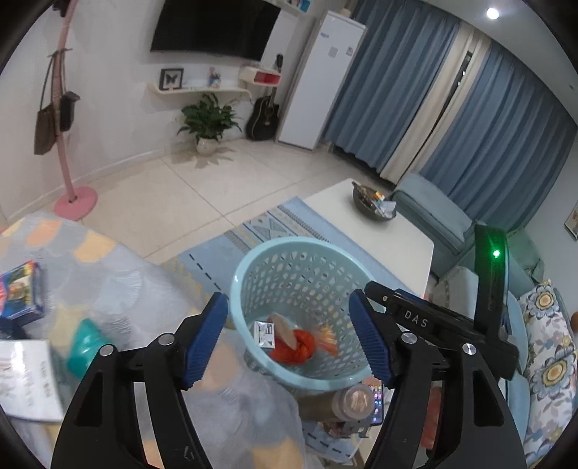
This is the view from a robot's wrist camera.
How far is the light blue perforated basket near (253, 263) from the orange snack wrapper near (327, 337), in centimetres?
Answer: 24.5
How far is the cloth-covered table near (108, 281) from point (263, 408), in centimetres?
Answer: 17.0
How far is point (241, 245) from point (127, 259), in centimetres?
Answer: 50.0
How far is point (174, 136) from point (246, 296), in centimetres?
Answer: 172.9
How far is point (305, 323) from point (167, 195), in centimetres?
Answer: 122.3
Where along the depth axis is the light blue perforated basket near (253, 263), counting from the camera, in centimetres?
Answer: 33.4
